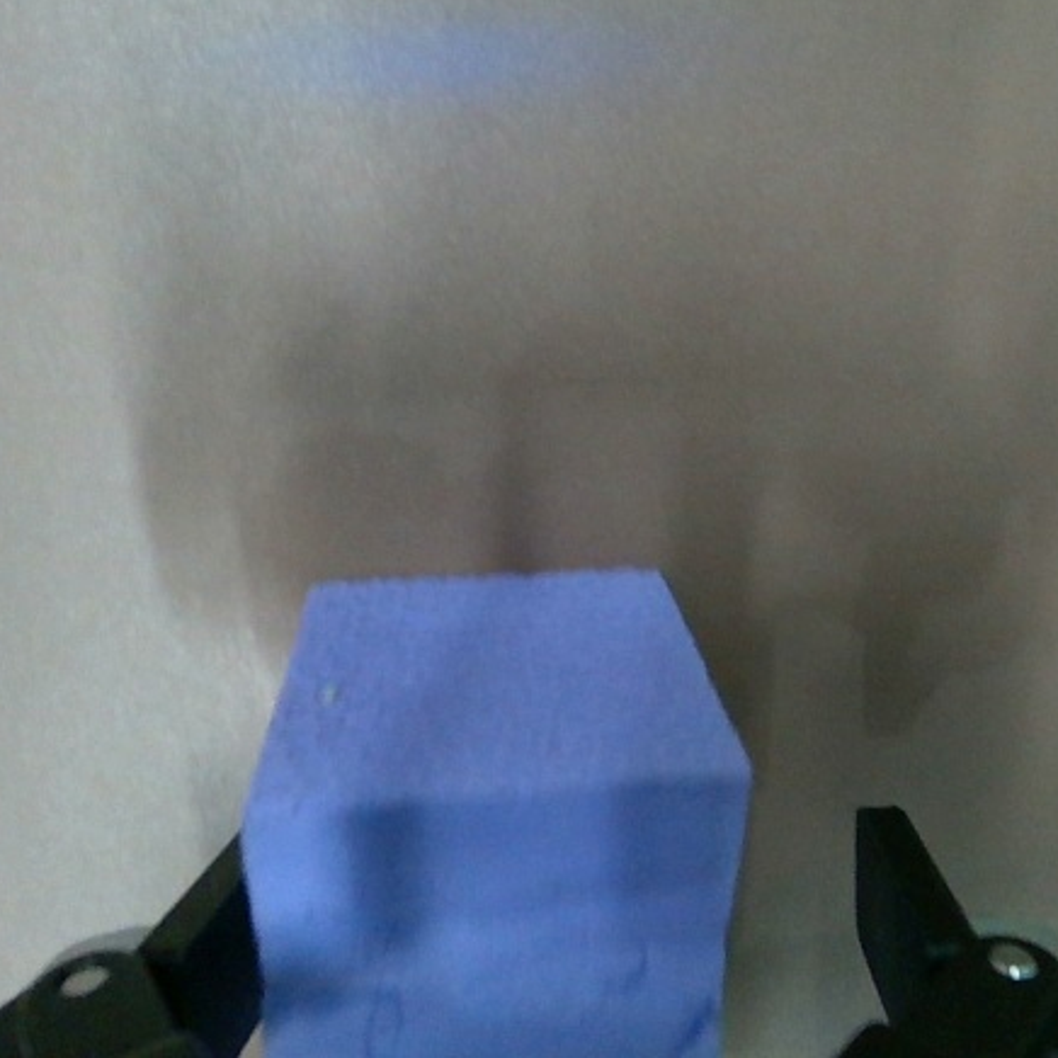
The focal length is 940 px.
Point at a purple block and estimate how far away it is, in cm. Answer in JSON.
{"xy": [496, 816], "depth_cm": 10.2}
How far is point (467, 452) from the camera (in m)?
0.15
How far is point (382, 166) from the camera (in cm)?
13.6
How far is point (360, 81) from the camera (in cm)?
13.2
